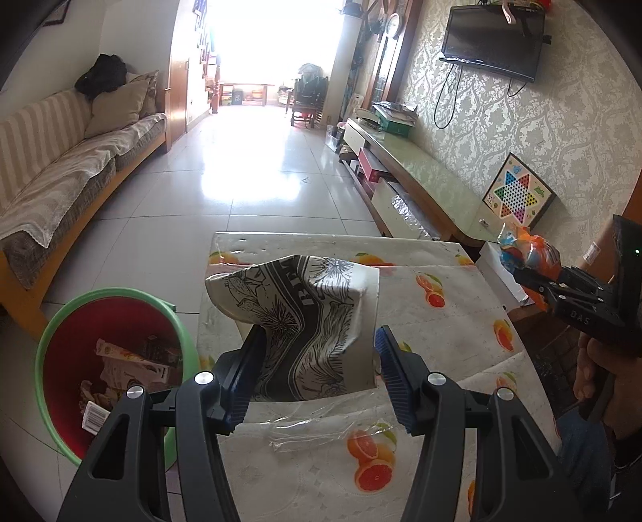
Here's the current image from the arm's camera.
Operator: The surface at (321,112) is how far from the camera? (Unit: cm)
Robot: 265cm
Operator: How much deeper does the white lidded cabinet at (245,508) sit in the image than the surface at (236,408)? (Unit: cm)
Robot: I don't see the white lidded cabinet anywhere in the frame.
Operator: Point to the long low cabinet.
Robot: (421,180)
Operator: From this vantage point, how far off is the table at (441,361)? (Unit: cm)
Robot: 30cm
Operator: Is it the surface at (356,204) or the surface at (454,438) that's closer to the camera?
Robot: the surface at (454,438)
